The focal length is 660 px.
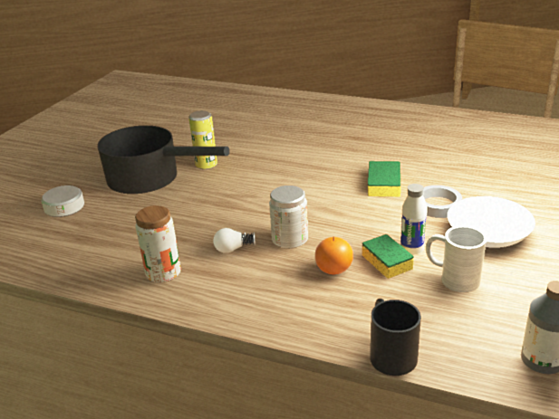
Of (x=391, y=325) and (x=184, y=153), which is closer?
(x=391, y=325)

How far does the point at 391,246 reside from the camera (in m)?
1.231

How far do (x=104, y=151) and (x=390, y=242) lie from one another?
72.9 cm

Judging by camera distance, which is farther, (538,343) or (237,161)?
(237,161)

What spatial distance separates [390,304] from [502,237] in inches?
15.34

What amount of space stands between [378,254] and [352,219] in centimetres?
17.9

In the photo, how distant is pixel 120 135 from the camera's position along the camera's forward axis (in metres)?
1.604

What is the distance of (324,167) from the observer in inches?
62.15

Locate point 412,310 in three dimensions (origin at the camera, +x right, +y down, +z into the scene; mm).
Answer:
(204, 155, 1000)

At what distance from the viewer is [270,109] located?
1901 millimetres

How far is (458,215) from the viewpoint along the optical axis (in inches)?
52.24

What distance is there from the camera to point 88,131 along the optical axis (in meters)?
1.831

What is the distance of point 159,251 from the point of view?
118.8cm

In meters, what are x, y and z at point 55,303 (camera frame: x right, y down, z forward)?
(-0.409, 0.172, 1.228)

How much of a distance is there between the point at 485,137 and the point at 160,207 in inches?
35.39

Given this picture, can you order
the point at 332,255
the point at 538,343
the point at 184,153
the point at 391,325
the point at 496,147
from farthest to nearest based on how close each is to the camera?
1. the point at 496,147
2. the point at 184,153
3. the point at 332,255
4. the point at 391,325
5. the point at 538,343

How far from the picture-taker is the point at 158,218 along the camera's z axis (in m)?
1.169
